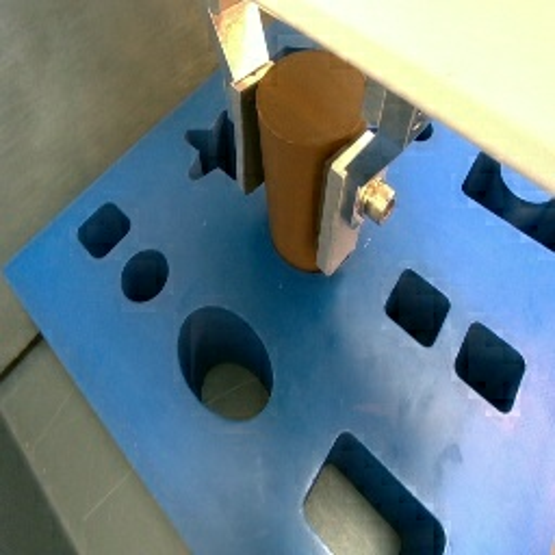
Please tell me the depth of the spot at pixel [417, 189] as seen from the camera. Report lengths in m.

0.176 m

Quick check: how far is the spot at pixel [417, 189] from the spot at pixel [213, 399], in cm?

13.4 cm

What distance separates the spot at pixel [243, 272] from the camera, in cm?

15.8 cm

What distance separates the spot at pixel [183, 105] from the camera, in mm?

209 mm

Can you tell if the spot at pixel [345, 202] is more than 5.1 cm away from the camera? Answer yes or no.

yes

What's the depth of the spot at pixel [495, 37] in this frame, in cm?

6.2 cm

